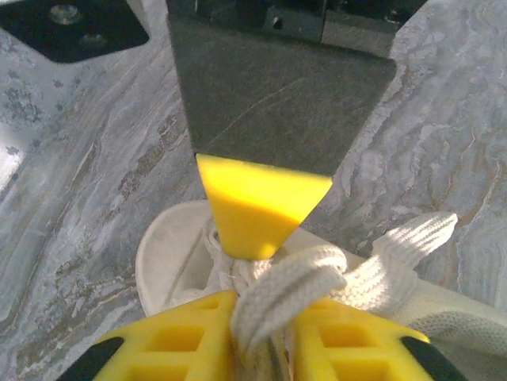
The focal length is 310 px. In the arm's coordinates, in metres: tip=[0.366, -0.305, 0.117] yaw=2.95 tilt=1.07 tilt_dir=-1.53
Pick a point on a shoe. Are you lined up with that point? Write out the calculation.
Shoe: at (182, 265)
Spot straight below the gripper: (332, 345)
Error right in the picture ≈ -0.065 m
Error up in the picture ≈ 0.035 m
Picture right, in the arm's axes = (cos(yaw), sin(yaw)) = (cos(2.95), sin(2.95)) = (-0.982, 0.190)
Picture up, in the arm's axes = (-sin(yaw), cos(yaw)) = (-0.190, -0.982)
Move = error right × picture right + error up × picture up = -0.065 × (-0.982, 0.190) + 0.035 × (-0.190, -0.982) = (0.057, -0.047) m
Target = tip + move = (0.366, -0.305) + (0.057, -0.047) = (0.423, -0.352) m
Length of the move = √(0.057² + (-0.047)²) = 0.074 m
Lined up (within 0.02 m)? 0.074 ≥ 0.02, so no
